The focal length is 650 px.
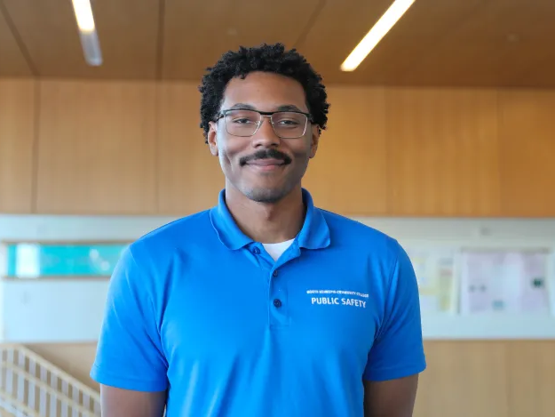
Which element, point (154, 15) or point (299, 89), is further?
point (154, 15)

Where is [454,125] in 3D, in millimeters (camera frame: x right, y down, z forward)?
(1399, -654, 5151)

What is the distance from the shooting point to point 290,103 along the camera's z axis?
4.22 feet

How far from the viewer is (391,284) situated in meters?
1.30

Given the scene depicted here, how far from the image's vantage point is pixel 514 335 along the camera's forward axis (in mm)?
5064

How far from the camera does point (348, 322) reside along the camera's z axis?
1.21m

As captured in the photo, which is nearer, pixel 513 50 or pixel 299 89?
pixel 299 89

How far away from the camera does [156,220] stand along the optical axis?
4921 mm

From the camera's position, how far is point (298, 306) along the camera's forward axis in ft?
3.94

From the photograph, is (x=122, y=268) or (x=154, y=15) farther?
(x=154, y=15)

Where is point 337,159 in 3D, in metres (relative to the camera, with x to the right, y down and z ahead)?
(0.47, -0.38, 5.06)

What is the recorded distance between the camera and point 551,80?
16.5 ft

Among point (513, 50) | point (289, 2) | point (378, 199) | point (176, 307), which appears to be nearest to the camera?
point (176, 307)

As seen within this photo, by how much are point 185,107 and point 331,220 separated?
3780 millimetres

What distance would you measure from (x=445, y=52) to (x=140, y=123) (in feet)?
7.46

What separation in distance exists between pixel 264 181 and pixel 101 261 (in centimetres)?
385

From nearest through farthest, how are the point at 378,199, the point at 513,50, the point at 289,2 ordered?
the point at 289,2, the point at 513,50, the point at 378,199

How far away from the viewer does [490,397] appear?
4.98m

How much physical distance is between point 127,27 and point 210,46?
58 centimetres

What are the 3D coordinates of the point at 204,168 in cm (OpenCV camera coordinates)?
(-55, -30, 494)

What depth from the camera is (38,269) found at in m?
4.82

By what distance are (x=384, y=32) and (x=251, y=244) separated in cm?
293

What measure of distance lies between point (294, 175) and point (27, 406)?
4.12m
